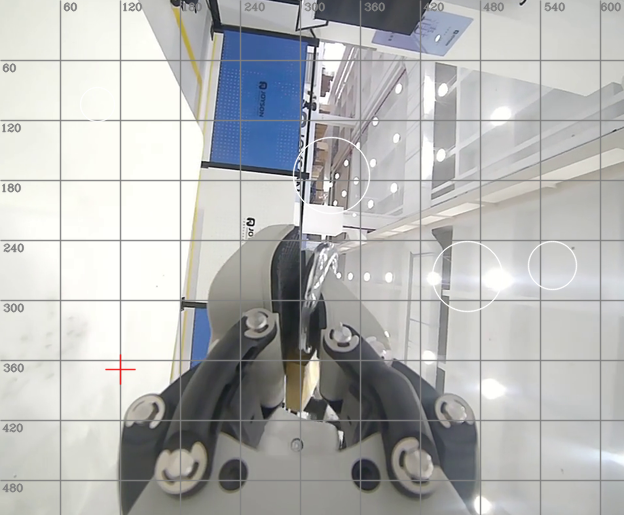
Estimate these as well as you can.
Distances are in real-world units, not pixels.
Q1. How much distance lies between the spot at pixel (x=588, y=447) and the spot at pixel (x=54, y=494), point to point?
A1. 8.43 m

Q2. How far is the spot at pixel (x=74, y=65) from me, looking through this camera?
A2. 0.24 m

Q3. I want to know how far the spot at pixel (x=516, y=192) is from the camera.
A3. 6.78 m

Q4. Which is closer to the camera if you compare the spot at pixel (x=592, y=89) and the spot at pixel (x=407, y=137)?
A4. the spot at pixel (x=592, y=89)

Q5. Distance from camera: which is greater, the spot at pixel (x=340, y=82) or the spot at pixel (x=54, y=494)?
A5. the spot at pixel (x=340, y=82)

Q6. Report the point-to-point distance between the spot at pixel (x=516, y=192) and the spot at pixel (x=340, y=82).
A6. 6.46 m

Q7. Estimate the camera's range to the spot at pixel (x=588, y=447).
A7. 5.62 m

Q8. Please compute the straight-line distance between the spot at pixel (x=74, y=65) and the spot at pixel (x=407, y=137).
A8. 9.93 m

